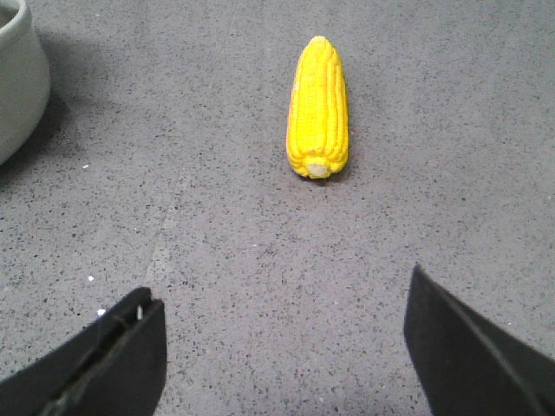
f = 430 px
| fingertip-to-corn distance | 0.23 metres |
